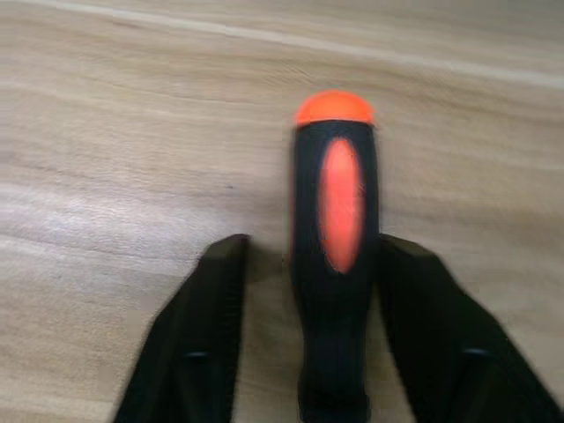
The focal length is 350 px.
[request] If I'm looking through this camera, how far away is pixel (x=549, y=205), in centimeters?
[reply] 11 centimeters
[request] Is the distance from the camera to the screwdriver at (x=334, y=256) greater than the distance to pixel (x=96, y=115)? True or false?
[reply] False
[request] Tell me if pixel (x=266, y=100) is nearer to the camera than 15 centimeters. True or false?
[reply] True
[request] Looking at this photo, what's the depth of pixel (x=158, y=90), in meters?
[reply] 0.11 meters
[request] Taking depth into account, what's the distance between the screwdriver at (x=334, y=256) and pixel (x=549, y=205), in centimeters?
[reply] 8 centimeters
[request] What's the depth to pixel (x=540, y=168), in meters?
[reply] 0.11 meters
